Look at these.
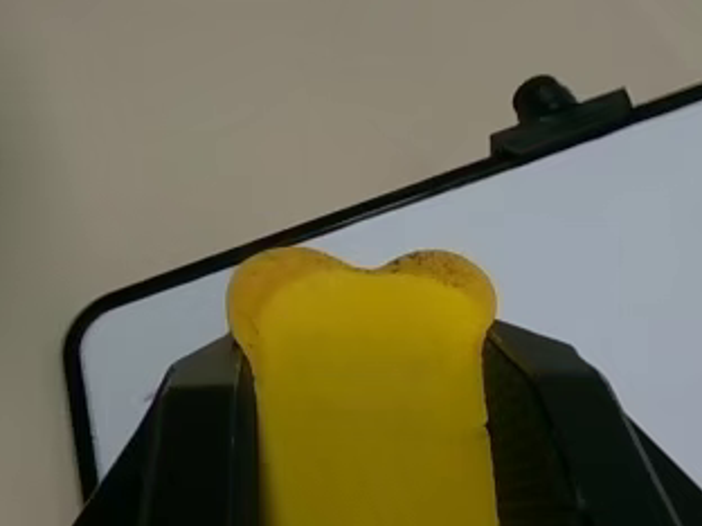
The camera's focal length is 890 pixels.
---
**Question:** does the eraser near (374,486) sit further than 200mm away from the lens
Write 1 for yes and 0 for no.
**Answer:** 0

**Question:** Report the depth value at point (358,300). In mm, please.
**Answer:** 101

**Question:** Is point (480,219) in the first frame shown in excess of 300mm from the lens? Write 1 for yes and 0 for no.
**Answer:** 0

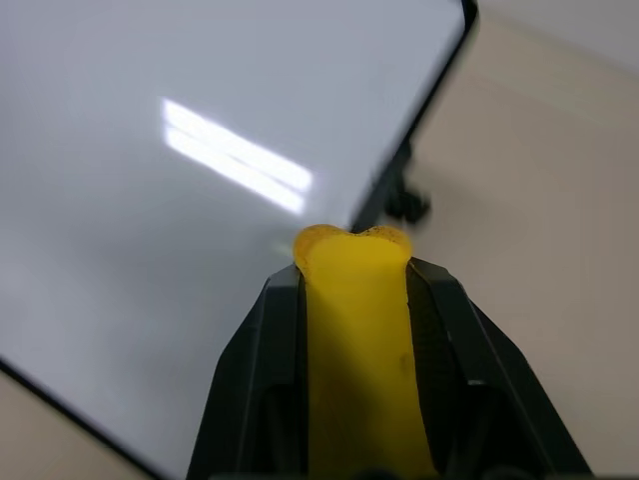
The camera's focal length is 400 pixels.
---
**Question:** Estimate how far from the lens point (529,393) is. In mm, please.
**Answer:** 63

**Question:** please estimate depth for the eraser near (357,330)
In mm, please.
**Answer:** 87

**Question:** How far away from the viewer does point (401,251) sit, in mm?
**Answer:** 97

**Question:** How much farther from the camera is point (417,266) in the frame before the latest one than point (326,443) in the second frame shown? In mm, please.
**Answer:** 30

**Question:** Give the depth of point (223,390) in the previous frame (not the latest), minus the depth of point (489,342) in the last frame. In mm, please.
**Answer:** 21

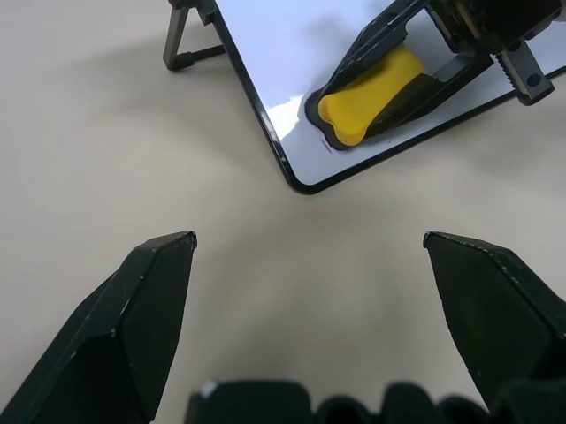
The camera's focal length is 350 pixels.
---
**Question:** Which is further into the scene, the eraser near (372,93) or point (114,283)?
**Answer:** eraser near (372,93)

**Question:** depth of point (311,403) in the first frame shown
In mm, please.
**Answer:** 93

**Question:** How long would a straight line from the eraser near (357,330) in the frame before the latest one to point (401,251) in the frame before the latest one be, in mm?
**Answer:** 23

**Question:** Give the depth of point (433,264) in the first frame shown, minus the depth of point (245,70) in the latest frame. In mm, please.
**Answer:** -70

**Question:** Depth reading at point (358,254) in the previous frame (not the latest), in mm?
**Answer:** 94

